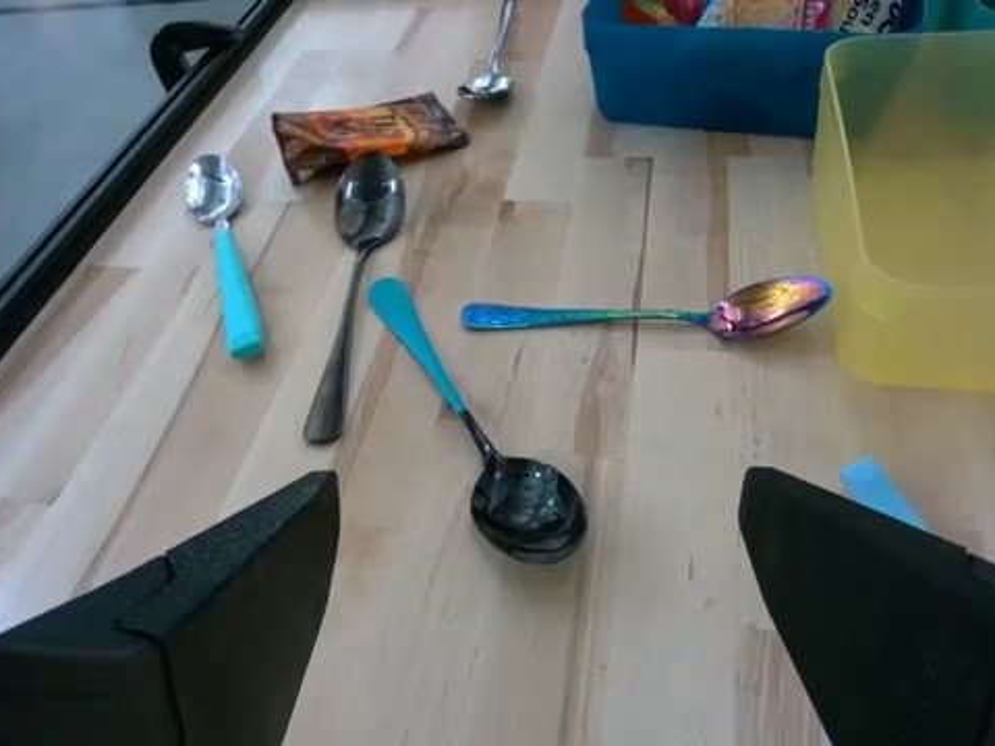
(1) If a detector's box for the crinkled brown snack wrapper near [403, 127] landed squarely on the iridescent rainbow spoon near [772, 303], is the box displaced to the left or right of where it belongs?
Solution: right
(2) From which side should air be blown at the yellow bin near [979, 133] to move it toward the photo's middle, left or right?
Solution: right
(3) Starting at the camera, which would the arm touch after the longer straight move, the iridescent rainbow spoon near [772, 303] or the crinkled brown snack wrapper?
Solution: the crinkled brown snack wrapper
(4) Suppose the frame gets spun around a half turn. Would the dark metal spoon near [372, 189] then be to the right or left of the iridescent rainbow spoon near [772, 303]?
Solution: right
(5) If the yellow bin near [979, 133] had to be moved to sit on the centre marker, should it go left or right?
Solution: left
